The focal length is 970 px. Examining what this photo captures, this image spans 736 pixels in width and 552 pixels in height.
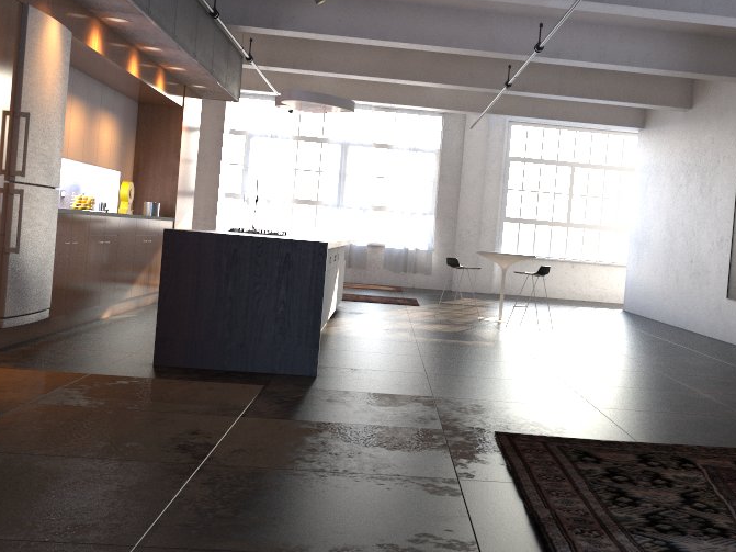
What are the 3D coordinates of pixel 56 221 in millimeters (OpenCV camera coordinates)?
(-2445, -438, 8031)

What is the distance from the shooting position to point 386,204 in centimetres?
2078

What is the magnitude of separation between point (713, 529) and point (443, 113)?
17.6 metres

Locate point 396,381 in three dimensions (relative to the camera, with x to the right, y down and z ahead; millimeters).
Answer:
(211, 760, 7054)

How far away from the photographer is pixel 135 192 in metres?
12.5

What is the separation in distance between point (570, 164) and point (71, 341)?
1480 cm

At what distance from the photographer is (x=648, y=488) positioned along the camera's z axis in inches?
166

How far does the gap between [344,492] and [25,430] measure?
1.68m

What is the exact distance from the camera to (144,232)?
11059 millimetres

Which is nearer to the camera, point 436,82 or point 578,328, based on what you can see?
point 578,328

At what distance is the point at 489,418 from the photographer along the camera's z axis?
19.0ft

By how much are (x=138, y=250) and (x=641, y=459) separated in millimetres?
7287

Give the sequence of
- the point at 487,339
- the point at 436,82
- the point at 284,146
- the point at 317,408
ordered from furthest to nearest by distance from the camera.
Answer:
1. the point at 284,146
2. the point at 436,82
3. the point at 487,339
4. the point at 317,408

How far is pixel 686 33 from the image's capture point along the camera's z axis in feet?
39.5

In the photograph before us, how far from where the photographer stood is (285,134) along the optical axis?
20.7 metres

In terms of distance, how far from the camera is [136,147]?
12.5 metres

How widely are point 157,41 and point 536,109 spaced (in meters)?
9.76

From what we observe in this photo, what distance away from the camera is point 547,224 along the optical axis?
20903mm

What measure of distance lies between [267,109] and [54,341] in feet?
43.7

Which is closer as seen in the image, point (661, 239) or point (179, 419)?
point (179, 419)

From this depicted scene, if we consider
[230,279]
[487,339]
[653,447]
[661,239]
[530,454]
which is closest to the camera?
[530,454]

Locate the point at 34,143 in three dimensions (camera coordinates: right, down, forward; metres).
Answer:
(-2.39, -0.96, 7.34)

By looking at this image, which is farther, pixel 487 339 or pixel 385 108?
pixel 385 108
